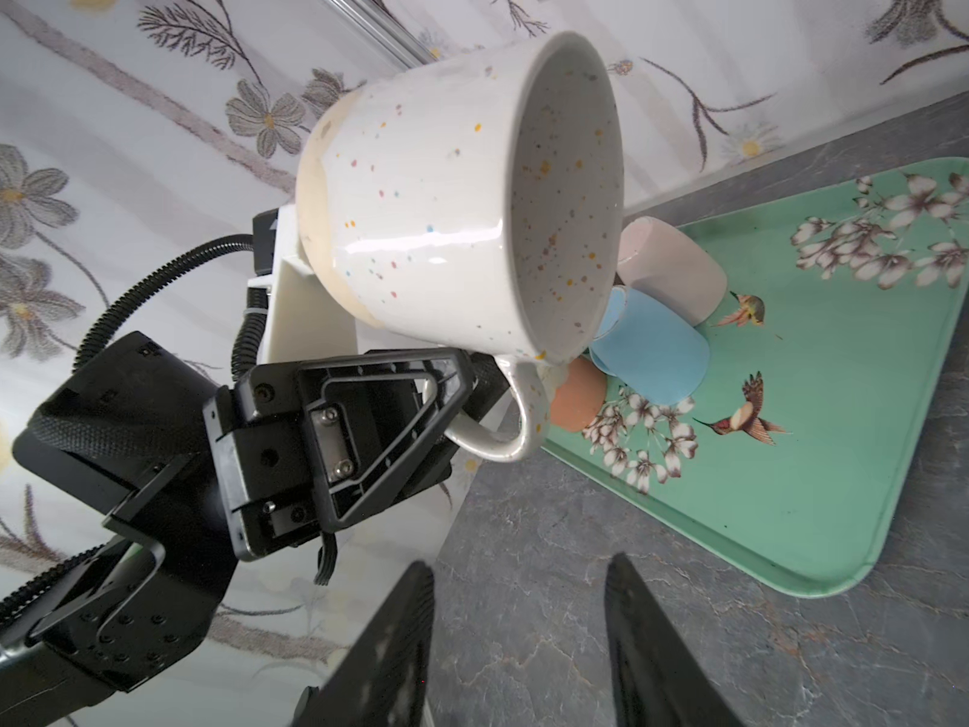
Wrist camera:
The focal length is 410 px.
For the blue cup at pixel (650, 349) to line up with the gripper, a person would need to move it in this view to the left.
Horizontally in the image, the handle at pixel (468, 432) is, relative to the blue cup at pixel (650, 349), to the left.
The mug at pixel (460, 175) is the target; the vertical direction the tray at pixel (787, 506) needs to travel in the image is up.
